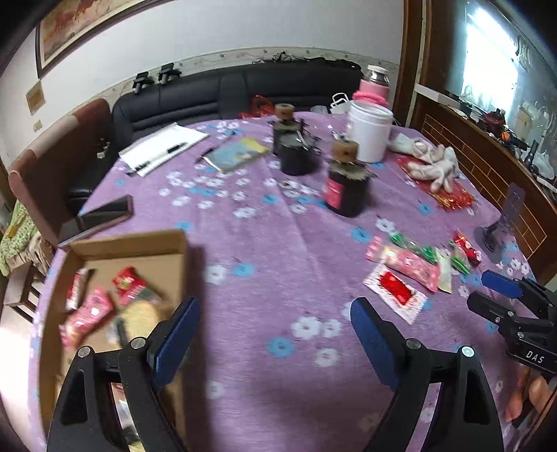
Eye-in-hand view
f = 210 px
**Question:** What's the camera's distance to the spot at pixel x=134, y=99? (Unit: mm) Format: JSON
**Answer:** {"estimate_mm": 952}

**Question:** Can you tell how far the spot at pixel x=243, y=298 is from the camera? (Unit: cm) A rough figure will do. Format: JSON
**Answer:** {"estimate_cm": 21}

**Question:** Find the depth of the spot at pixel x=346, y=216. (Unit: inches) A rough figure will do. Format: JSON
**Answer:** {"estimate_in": 11}

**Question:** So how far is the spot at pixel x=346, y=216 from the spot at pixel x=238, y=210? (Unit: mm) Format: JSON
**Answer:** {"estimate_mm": 145}

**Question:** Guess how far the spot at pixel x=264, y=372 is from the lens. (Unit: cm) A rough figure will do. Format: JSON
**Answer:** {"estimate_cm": 16}

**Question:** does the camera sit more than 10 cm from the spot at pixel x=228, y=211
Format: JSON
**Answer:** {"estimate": true}

